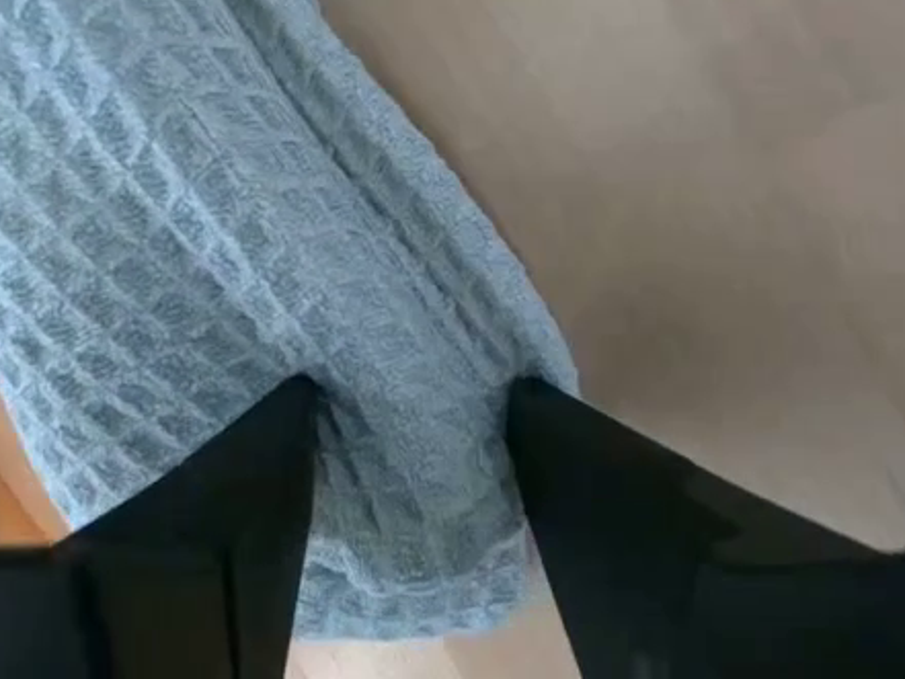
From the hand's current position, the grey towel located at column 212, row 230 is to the left.
